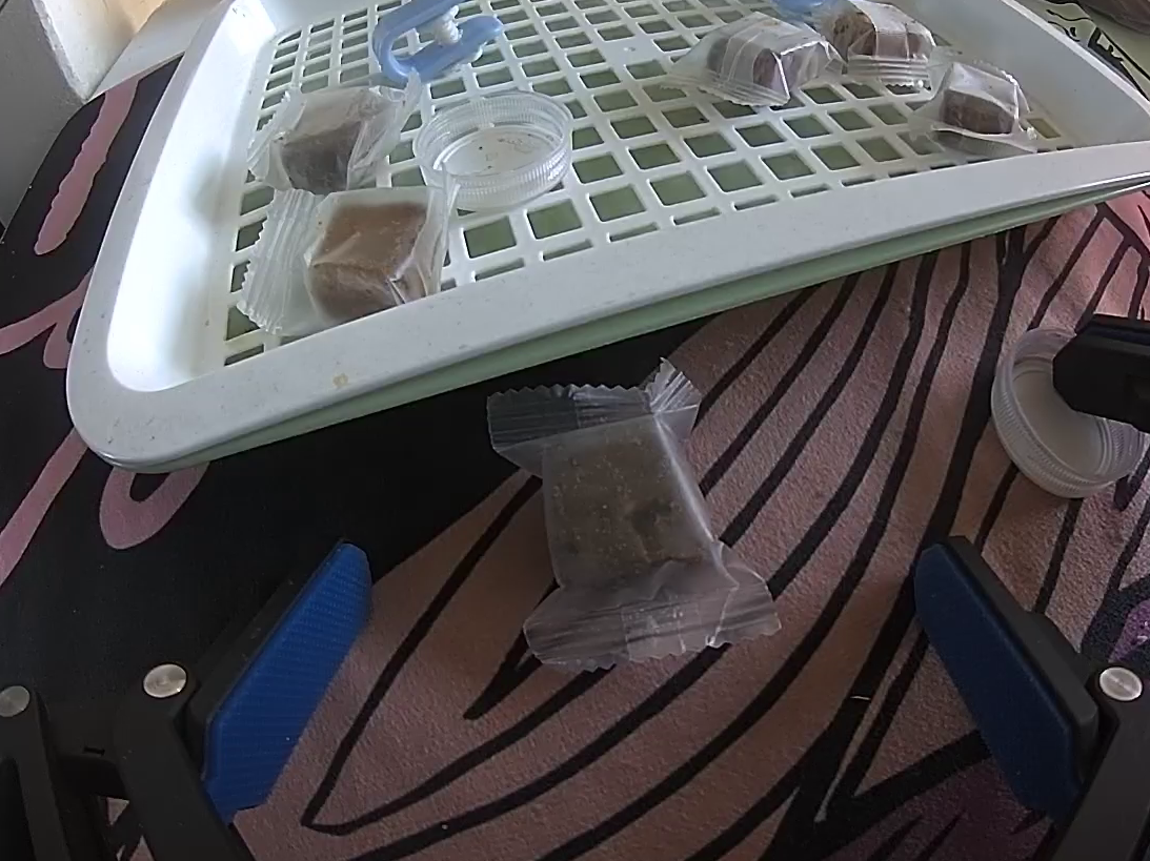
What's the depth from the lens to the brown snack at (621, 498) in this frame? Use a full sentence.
Along the camera's viewing axis, the brown snack at (621, 498) is 10 centimeters out.
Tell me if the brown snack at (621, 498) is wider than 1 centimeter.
Yes.
